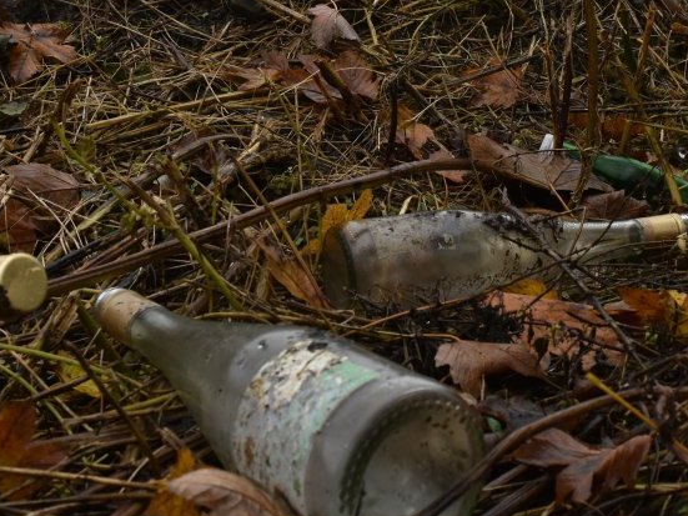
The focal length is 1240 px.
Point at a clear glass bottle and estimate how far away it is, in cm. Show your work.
Pixel: (315, 424)
Opposite edges: (96, 297), (471, 511)
Span in the image = √((471 - 96)² + (511 - 297)²) = 432 px
Physical span ≈ 24.0 cm
Distance = focal length · physical span / span in the image = 1240 · 24.0 / 432 = 68.9 cm
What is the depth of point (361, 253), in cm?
96.0
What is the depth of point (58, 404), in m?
0.848
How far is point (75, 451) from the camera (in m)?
0.779
